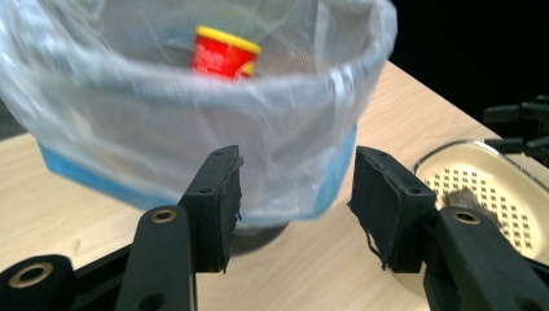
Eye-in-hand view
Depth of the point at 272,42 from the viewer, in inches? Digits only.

12.0

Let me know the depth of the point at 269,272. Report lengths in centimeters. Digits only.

33.9

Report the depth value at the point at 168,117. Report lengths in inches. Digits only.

4.6

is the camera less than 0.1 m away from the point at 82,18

No

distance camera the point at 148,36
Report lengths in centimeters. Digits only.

27.9

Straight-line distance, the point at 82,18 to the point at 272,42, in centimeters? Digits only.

17.4

